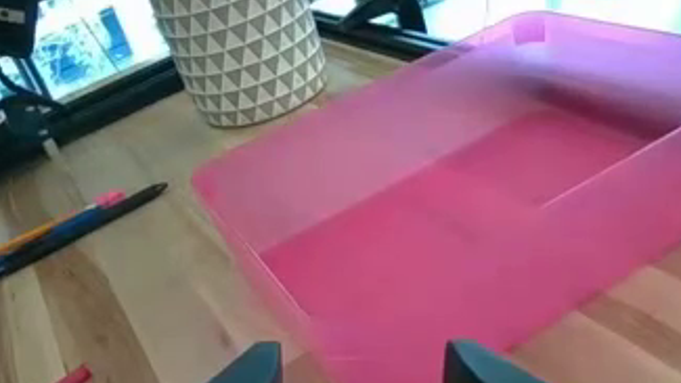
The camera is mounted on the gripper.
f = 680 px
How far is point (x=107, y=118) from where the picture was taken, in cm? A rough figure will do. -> 74
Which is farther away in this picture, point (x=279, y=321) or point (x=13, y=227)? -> point (x=13, y=227)
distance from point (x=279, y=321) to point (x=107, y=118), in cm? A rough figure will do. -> 46
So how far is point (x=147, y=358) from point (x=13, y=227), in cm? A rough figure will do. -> 27
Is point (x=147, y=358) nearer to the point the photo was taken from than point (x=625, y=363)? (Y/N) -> N
